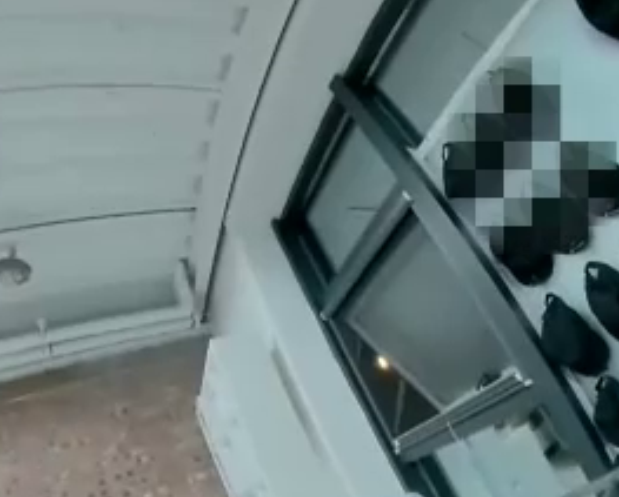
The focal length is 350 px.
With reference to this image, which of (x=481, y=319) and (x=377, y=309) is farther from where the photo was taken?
(x=377, y=309)

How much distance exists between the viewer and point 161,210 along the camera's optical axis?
7.414ft

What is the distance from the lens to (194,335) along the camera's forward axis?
110.65 inches

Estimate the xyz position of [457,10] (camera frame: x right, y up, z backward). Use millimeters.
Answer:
(524, 962, -1258)

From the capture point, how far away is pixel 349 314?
6.030 feet

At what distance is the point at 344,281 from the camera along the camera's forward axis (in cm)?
167.6

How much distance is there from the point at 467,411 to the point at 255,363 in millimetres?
979

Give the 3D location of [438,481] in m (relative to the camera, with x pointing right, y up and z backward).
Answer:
(0.601, -1.116, -1.390)

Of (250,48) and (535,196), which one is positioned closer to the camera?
(535,196)

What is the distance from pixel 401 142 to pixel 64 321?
8.134ft

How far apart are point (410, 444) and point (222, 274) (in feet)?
5.387

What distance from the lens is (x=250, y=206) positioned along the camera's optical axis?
7.041ft

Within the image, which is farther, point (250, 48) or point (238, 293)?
point (238, 293)

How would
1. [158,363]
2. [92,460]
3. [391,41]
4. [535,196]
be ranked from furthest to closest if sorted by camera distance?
[158,363] > [92,460] > [391,41] > [535,196]

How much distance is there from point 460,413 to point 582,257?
70.6 cm

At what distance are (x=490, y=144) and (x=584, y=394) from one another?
84.4 centimetres

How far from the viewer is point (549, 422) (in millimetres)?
1013

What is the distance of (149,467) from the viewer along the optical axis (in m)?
2.023

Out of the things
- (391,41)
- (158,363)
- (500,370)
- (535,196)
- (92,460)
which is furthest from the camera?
(158,363)

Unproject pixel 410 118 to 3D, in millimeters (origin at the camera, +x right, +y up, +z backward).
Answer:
(415, 571, -1509)

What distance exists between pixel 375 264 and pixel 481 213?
58.2 cm

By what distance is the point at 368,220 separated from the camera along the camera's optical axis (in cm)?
181.3

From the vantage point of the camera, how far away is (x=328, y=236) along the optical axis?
2.132 meters
